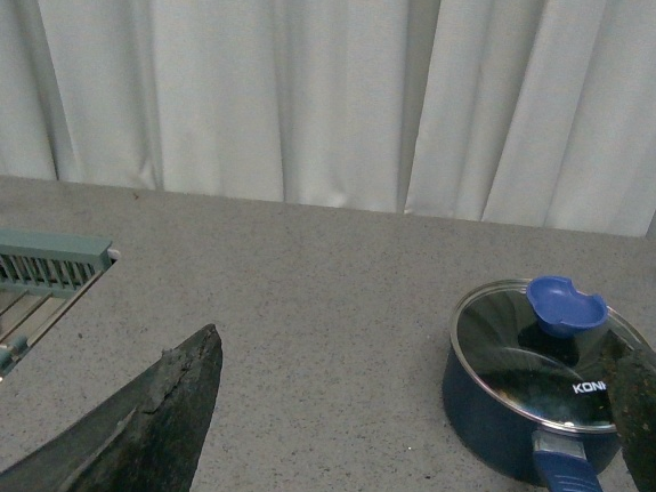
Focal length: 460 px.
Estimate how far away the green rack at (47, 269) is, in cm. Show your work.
Actual size ≈ 8.9 cm
Opposite edges: (53, 296), (58, 234)
Size in pixels = √((58 − 53)² + (296 − 234)²) = 62 px
Distance from the camera = focal length × actual size / size in pixels = 460 × 8.9 / 62 = 66.0 cm
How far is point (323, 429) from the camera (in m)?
0.400
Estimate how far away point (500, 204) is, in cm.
71.4
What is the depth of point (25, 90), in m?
0.690
